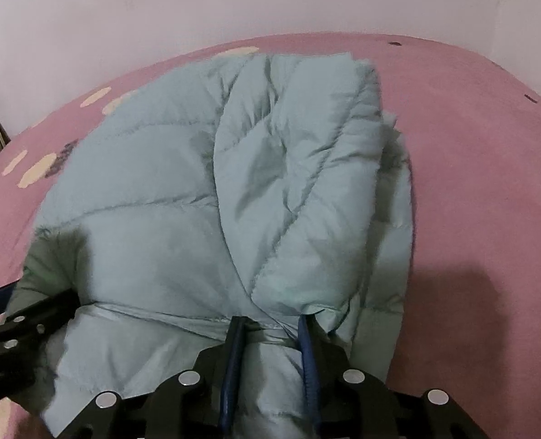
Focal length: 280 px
Input: point (313,37) vs point (133,266), which is further away
(A) point (133,266) (B) point (313,37)
Output: (B) point (313,37)
Input: Which is the more faraway one, point (170,133) or point (458,376)?
(A) point (458,376) (B) point (170,133)
Output: (B) point (170,133)
Input: Is point (78,60) more than 0.4 meters from where the picture was taken?
(A) No (B) Yes
Output: (B) Yes
Input: I want to know how far point (251,111) is from the camera.
(A) 0.15 meters (B) 0.08 meters
Output: (A) 0.15 meters
Input: please estimate depth for point (282,388)
(A) 0.04 meters (B) 0.02 meters (C) 0.08 meters
Output: (C) 0.08 meters
Input: What's the as-the-crow-flies distance from point (170,133) to point (313,37)?
(A) 0.43 meters (B) 0.64 meters
Output: (B) 0.64 meters
